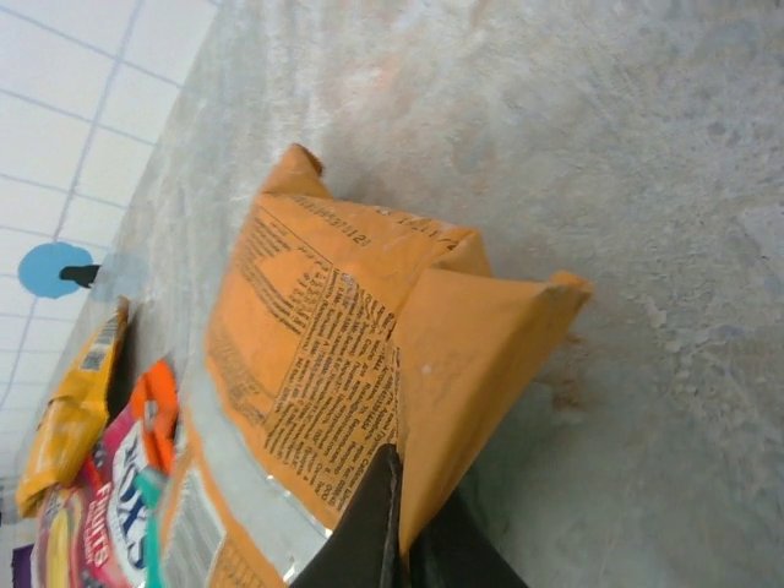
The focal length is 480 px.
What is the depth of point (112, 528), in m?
0.260
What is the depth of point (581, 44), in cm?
12.1
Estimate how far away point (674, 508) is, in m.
0.095
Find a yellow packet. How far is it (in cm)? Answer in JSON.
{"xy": [75, 419], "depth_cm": 31.1}
